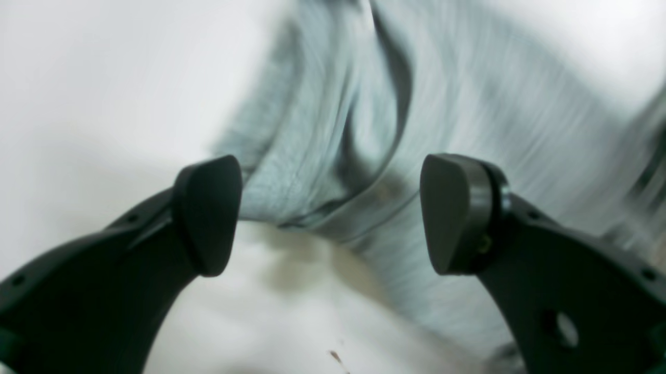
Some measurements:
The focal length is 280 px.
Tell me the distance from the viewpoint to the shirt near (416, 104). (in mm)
approx. 199 mm
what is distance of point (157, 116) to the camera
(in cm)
approx. 22.2 cm
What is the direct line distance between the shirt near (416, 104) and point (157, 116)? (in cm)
approx. 19.9 cm
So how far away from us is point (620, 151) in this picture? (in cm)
approx. 19.4 cm
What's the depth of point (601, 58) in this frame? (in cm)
approx. 19.5 cm
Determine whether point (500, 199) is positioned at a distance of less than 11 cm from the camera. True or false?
true
